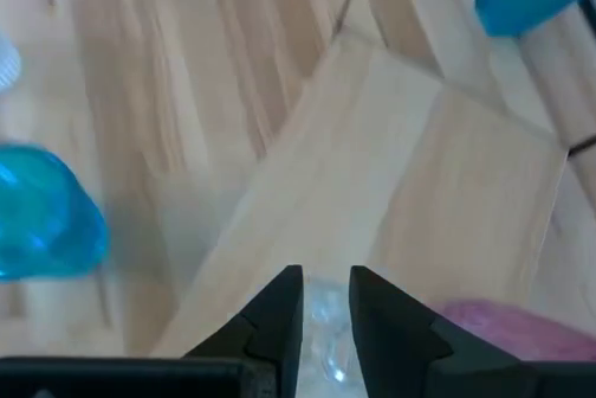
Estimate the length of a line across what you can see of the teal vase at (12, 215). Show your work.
True size ~ 6.6 cm
Edges: (8, 143), (17, 279)
Size in the image = sqrt((17 - 8)**2 + (279 - 143)**2) = 136 px
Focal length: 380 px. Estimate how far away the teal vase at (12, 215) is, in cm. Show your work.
Depth = focal length * true size / size in the image = 380 * 6.6 / 136 = 18.4 cm
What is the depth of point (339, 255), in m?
0.240
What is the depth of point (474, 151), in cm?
27.7
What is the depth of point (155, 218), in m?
0.269
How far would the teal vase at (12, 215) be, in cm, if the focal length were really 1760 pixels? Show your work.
Depth = focal length * true size / size in the image = 1760 * 6.6 / 136 = 85.4 cm
